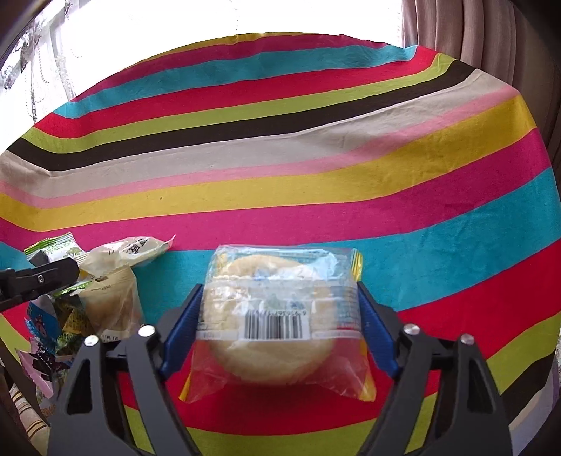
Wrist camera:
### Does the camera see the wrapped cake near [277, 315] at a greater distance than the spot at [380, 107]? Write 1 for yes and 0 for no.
0

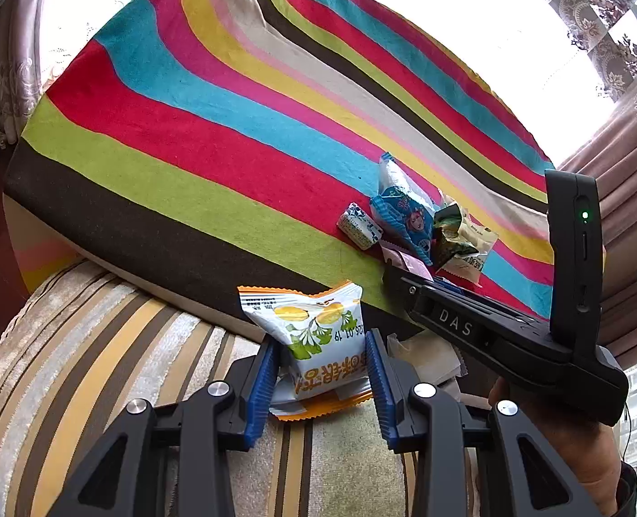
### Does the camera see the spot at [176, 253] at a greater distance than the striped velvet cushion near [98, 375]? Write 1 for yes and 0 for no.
1

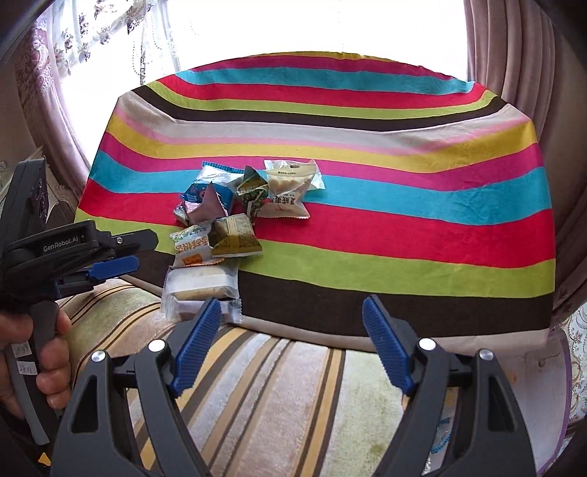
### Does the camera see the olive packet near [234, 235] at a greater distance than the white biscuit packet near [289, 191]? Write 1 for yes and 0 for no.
0

